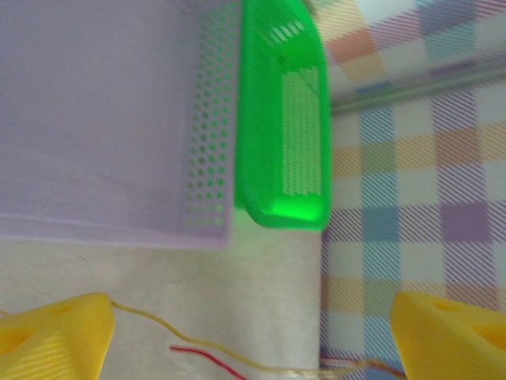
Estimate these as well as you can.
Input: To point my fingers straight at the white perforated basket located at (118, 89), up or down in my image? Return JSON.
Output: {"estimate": "up"}
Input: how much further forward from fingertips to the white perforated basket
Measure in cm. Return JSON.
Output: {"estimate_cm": 27.3}
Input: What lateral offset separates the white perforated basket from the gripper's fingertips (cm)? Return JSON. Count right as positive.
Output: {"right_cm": -13.7}
